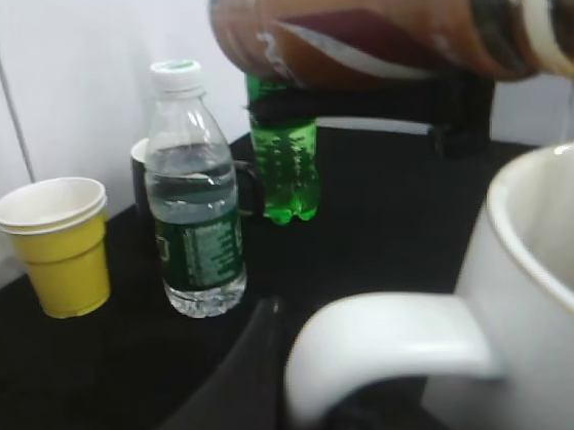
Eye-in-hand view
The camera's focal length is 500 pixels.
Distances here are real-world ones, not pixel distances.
Point (473, 195) lies at a distance from point (209, 312) of about 0.293 m.
Compared with point (25, 55), point (402, 221) is farther from the lens by 0.071 m.
Point (209, 312) is at a depth of 0.358 m.
Seen from the camera, point (277, 281) lies at a depth of 0.391 m.
Checking point (388, 200) against point (4, 115), the farther from the camera turns out to be point (388, 200).
From where the picture was taken, point (473, 195) is about 0.503 m away.
